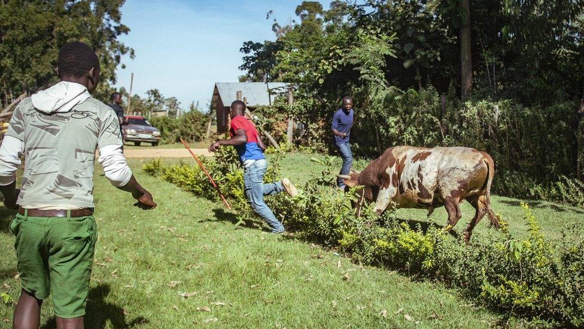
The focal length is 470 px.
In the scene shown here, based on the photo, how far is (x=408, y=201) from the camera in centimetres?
737

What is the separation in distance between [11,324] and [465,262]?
4.54 meters

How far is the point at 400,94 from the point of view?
15344 millimetres

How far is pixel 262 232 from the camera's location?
7.63m

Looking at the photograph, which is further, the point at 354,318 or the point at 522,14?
the point at 522,14

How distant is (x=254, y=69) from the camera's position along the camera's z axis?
36969mm

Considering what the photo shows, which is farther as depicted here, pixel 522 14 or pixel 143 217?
pixel 522 14

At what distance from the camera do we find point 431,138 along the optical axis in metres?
12.8

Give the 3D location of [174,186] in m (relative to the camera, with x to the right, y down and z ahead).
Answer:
(-3.14, 0.57, 12.51)

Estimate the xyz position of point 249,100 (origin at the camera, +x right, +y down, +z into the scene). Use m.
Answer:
(-3.18, -4.72, 34.88)

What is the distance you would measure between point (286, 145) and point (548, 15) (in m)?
9.16

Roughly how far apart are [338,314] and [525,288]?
5.79 ft

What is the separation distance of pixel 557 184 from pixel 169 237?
8342mm

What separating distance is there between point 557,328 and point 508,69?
439 inches

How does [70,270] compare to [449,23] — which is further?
[449,23]

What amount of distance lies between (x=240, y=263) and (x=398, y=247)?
1.97 m

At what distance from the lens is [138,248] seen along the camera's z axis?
687 cm

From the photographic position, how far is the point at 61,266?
9.67ft

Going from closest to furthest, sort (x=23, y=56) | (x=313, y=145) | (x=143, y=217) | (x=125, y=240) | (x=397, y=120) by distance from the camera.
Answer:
(x=125, y=240) < (x=143, y=217) < (x=397, y=120) < (x=313, y=145) < (x=23, y=56)

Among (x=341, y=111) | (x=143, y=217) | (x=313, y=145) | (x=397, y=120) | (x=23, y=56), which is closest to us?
(x=143, y=217)

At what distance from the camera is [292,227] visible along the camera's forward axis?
7.87m

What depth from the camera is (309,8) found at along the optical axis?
47.7 meters

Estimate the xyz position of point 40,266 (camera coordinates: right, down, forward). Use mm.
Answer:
(-1624, 658, 3033)
